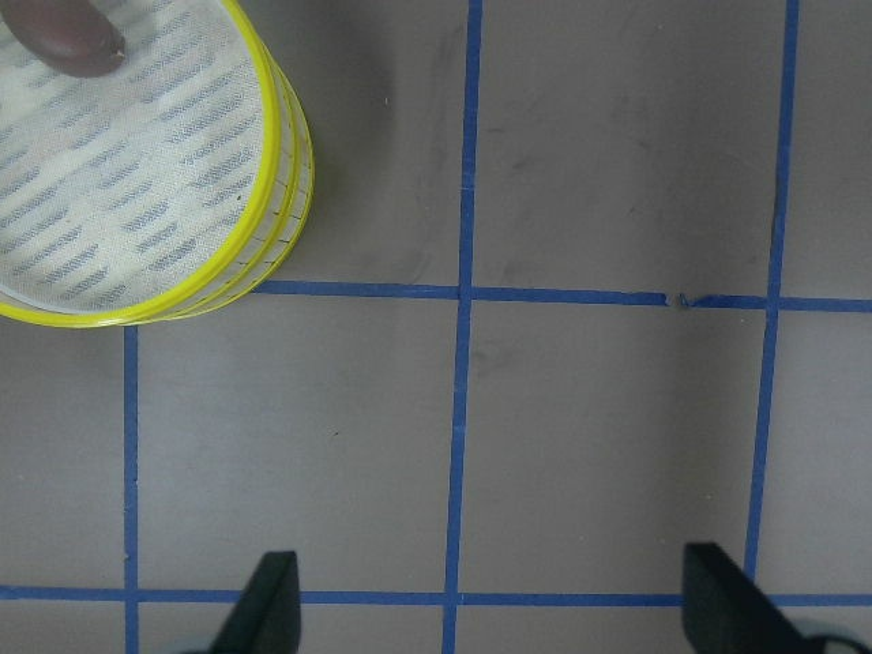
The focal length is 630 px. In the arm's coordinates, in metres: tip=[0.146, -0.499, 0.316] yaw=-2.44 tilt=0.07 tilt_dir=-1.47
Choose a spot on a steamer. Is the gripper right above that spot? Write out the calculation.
Steamer: pixel (279, 179)
Spot straight below the gripper: (440, 389)
Error right in the picture ≈ -0.094 m
Error up in the picture ≈ 0.137 m
Picture right, in the arm's axes = (cos(yaw), sin(yaw)) = (cos(-2.44), sin(-2.44)) = (-0.764, -0.645)
Picture up, in the arm's axes = (-sin(yaw), cos(yaw)) = (0.645, -0.764)
Move = error right · picture right + error up · picture up = -0.094 · (-0.764, -0.645) + 0.137 · (0.645, -0.764) = (0.160, -0.044) m
New position = tip + move = (0.146, -0.499) + (0.160, -0.044) = (0.306, -0.543) m
Length of the move = √(0.160² + (-0.044)²) = 0.166 m
Lined up (within 0.02 m)? 0.166 ≥ 0.02, so no
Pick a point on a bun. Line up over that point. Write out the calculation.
Bun: pixel (61, 33)
Spot straight below the gripper: (440, 389)
Error right in the picture ≈ -0.201 m
Error up in the picture ≈ 0.209 m
Picture right, in the arm's axes = (cos(yaw), sin(yaw)) = (cos(-2.44), sin(-2.44)) = (-0.764, -0.645)
Picture up, in the arm's axes = (-sin(yaw), cos(yaw)) = (0.645, -0.764)
Move = error right · picture right + error up · picture up = -0.201 · (-0.764, -0.645) + 0.209 · (0.645, -0.764) = (0.288, -0.030) m
New position = tip + move = (0.146, -0.499) + (0.288, -0.030) = (0.434, -0.529) m
Length of the move = √(0.288² + (-0.030)²) = 0.290 m
Lined up already (within 0.02 m)? 0.290 ≥ 0.02, so no
